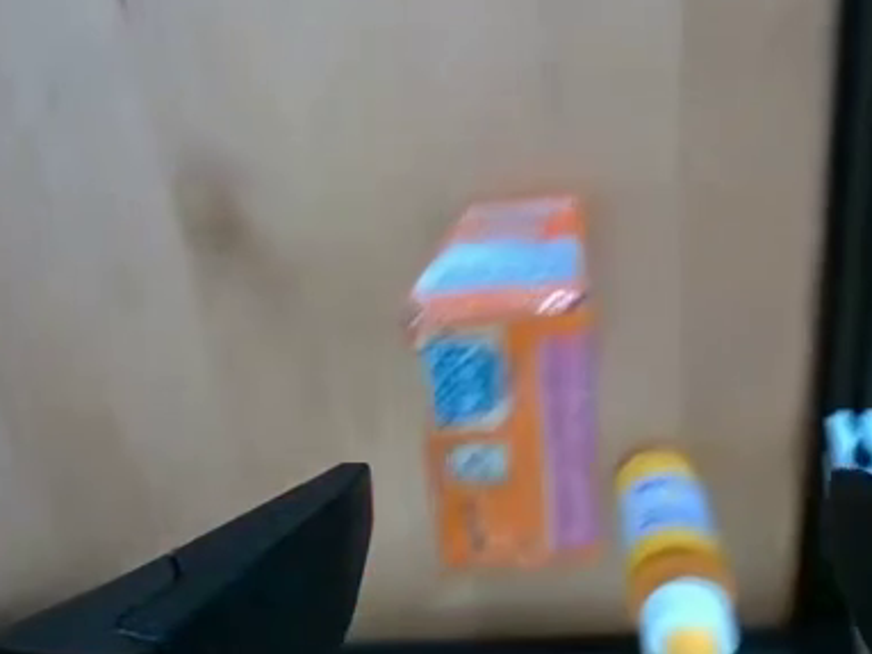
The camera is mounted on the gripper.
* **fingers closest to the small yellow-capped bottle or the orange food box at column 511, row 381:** The orange food box
